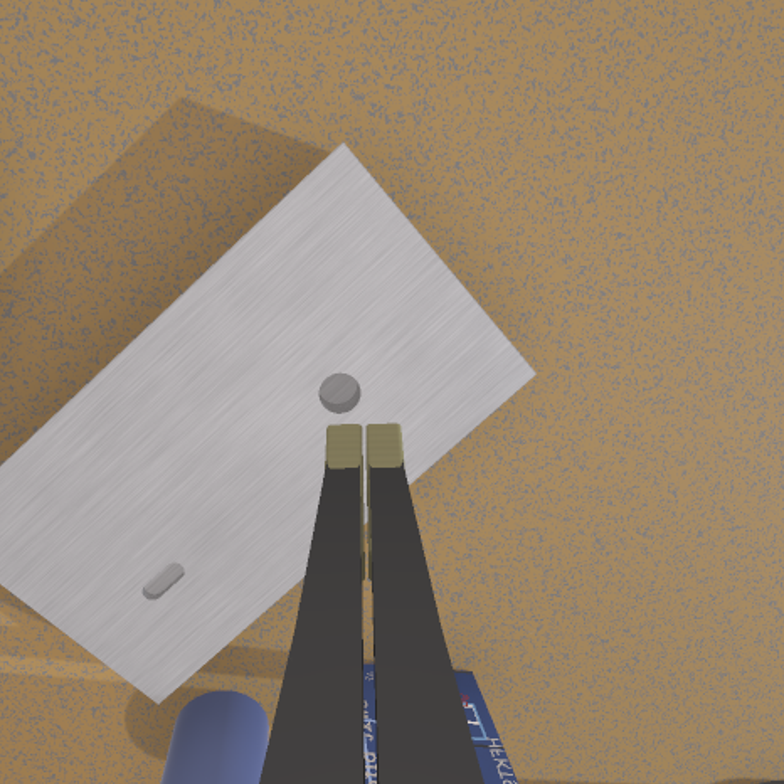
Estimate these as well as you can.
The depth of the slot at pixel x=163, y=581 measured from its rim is 0.4 centimeters.
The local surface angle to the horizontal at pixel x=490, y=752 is 90 degrees.
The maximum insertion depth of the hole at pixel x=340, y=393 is 1.3 centimeters.
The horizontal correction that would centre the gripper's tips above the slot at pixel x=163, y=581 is 11.0 centimeters.
